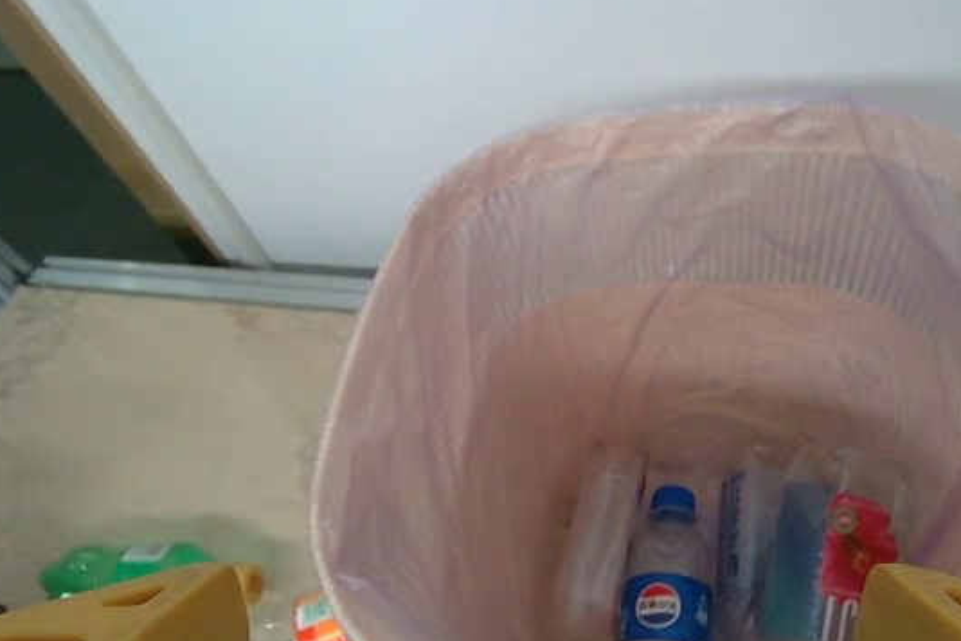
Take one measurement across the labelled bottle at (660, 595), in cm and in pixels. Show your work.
Physical size ≈ 5.3 cm
Edge pixels: (623, 595), (711, 595)
Apparent size = 711 - 623 = 88 px
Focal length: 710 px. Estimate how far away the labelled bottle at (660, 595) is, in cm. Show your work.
Distance = focal length * physical size / apparent size = 710 * 5.3 / 88 = 42.8 cm
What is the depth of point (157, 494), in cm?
60.7
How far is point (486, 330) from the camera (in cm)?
35.4
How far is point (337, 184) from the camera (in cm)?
70.4
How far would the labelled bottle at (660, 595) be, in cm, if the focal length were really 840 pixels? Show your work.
Distance = focal length * physical size / apparent size = 840 * 5.3 / 88 = 50.6 cm
